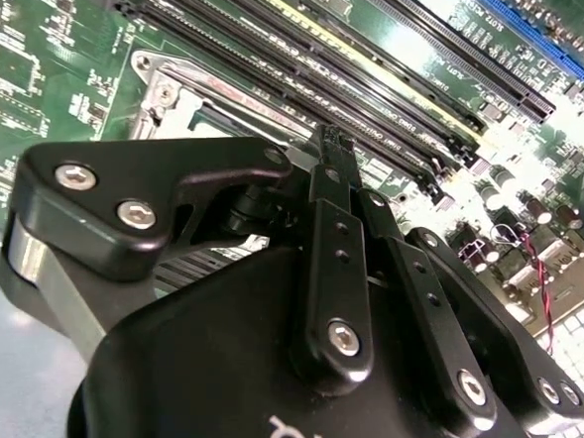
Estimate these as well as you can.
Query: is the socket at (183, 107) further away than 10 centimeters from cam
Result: Yes
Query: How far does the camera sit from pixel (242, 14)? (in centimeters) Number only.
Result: 14.5
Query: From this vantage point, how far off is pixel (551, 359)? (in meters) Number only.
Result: 0.098
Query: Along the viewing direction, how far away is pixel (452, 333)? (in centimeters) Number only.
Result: 8.4
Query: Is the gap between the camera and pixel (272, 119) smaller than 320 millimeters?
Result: Yes
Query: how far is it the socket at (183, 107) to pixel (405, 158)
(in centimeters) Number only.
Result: 9.7
